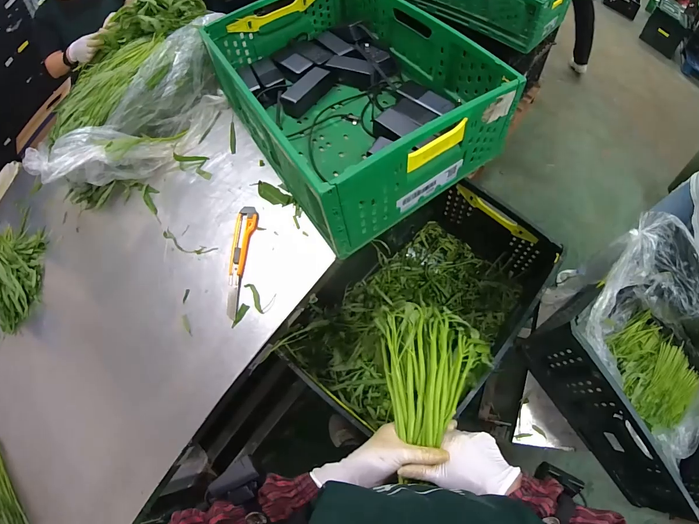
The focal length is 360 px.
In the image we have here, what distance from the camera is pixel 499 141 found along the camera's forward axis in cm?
62.2

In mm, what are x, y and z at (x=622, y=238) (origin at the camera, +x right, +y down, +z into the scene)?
(553, -45, 572)

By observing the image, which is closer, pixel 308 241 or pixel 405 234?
pixel 308 241

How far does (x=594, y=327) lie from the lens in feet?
1.626

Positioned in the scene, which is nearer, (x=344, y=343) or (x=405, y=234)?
(x=344, y=343)

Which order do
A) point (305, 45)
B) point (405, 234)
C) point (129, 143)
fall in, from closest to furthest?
point (129, 143) < point (305, 45) < point (405, 234)

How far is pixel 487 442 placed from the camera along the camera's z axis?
1.207 ft

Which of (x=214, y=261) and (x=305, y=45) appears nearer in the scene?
(x=214, y=261)

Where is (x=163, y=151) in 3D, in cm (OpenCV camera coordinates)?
(-47.6, -26.1, 77.3)

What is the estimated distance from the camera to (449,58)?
0.618 meters

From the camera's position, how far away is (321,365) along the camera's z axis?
2.726 feet

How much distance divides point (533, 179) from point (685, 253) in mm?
1135

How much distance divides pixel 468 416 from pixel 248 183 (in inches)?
42.01

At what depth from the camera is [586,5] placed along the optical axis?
1511mm

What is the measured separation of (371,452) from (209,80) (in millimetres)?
905

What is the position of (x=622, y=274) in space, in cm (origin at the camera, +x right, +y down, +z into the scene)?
(48.8, 2.9, 50.5)

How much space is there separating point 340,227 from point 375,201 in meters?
0.066

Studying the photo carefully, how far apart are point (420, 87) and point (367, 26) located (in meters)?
0.254

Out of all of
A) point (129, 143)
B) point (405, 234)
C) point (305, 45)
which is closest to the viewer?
point (129, 143)

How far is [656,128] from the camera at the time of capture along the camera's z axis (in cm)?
156.8

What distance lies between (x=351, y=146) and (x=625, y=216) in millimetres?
1596

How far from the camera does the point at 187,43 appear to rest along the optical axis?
2.359 ft

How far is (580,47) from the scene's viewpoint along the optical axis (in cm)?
173.4
